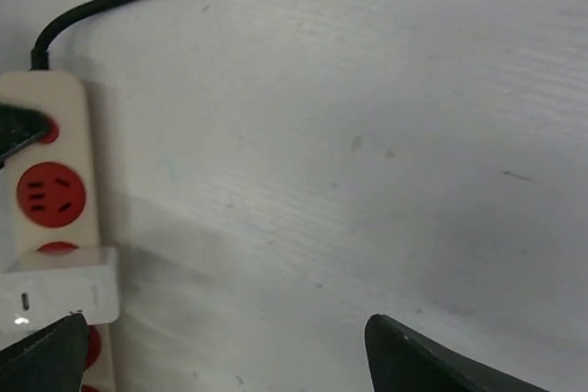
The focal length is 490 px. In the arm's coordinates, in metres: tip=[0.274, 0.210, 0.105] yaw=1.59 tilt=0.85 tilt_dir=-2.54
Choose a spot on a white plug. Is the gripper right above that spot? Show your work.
White plug: pixel (56, 290)
Going straight down, the gripper lands at: (336, 270)
Gap right in the picture ≈ -0.110 m
Gap up in the picture ≈ -0.009 m
Picture right, in the arm's axes = (cos(yaw), sin(yaw)) = (cos(1.59), sin(1.59)) = (-0.019, 1.000)
Picture up, in the arm's axes = (-sin(yaw), cos(yaw)) = (-1.000, -0.019)
Move = gap right * picture right + gap up * picture up = -0.110 * (-0.019, 1.000) + (-0.009) * (-1.000, -0.019) = (0.011, -0.110) m
New position = tip + move = (0.274, 0.210) + (0.011, -0.110) = (0.285, 0.100) m
Distance to move = sqrt(0.011^2 + (-0.110)^2) = 0.111 m
Lined up (within 0.02 m)? 0.111 >= 0.02, so no
